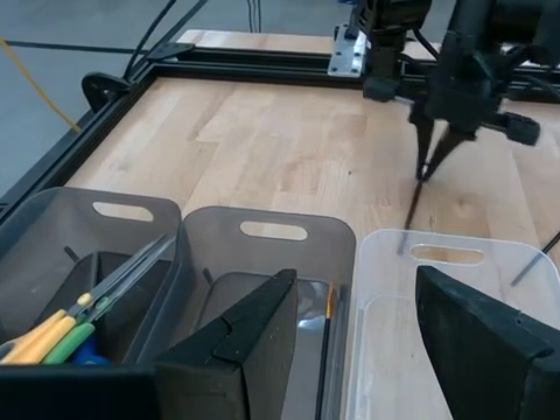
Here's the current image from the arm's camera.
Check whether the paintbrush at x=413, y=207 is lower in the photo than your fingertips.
No.
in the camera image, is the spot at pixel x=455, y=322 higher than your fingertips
No.
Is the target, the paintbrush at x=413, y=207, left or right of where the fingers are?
Right, judging by the image.
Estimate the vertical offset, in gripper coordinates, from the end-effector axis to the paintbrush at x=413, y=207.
Move 3.1 inches down.
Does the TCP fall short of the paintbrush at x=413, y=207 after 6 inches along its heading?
yes
